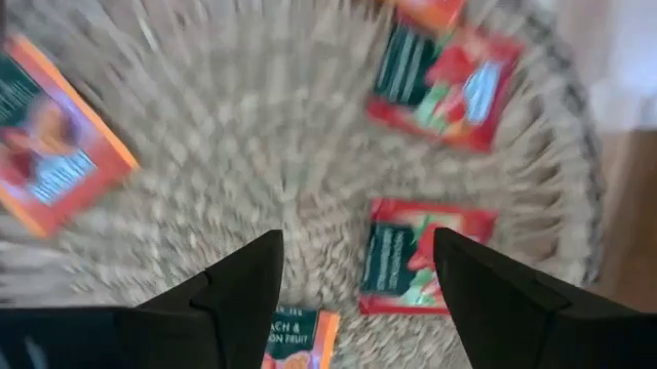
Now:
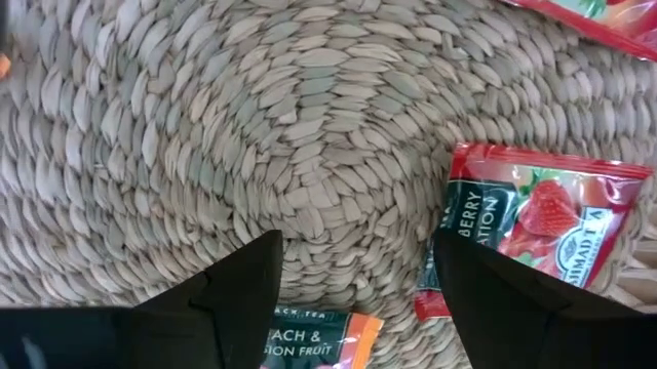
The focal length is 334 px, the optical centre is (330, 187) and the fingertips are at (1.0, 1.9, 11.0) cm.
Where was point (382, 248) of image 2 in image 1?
[337, 267]
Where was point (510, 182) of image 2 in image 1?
[409, 222]
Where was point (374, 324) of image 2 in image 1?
[336, 321]
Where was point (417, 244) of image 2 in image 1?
[359, 264]
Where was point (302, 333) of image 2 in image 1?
[287, 324]
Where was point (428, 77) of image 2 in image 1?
[357, 164]
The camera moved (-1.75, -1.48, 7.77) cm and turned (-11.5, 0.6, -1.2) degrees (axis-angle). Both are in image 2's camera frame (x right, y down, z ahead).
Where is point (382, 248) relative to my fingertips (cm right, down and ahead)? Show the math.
Match in image 1: (337, 267)
Lens distortion: small
With the camera's turn undone = (337, 267) rotated by (11.5, -0.6, 1.2) degrees = (332, 199)
Parallax in x = 332 - 382 = -50 px
Pixels from centre = 332 - 330 = 2 px
Depth = (focal length × move right - pixels from centre × move ahead) / parallax = (334 × (-1.75) - 2 × 7.77) / (-50) = (-584.5 - 15.54) / (-50) = -600.04 / (-50) = 12.0 cm
Right of the camera = (x - centre x) × depth / focal length = (382 - 330) × 12.0 / 334 = 1.9 cm
Down from the camera = (y - centre y) × depth / focal length = (248 - 187) × 12.0 / 334 = 2.2 cm
Offset = (right, down, depth) - fingertips = (1.9, 2.2, 12.0) - (1.0, 1.9, 11.0) = (0.9, 0.3, 1.0) cm
Is that point where the fingertips would close? maybe
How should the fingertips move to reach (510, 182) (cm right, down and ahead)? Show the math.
Match in image 1: (409, 222)
Lens distortion: small
With the camera's turn undone = (409, 222) rotated by (11.5, -0.6, 1.2) degrees = (405, 156)
Parallax in x = 405 - 510 = -105 px
Pixels from centre = 405 - 330 = 75 px
Depth = (focal length × move right - pixels from centre × move ahead) / parallax = (334 × (-1.75) - 75 × 7.77) / (-105) = (-584.5 - 582.75) / (-105) = -1167.25 / (-105) = 11.1 cm
Right of the camera = (x - centre x) × depth / focal length = (510 - 330) × 11.1 / 334 = 6.0 cm
Down from the camera = (y - centre y) × depth / focal length = (182 - 187) × 11.1 / 334 = -0.2 cm
Offset = (right, down, depth) - fingertips = (6.0, -0.2, 11.1) - (1.0, 1.9, 11.0) = (5.0, -2.1, 0.1) cm
Is that point where the fingertips would close? no
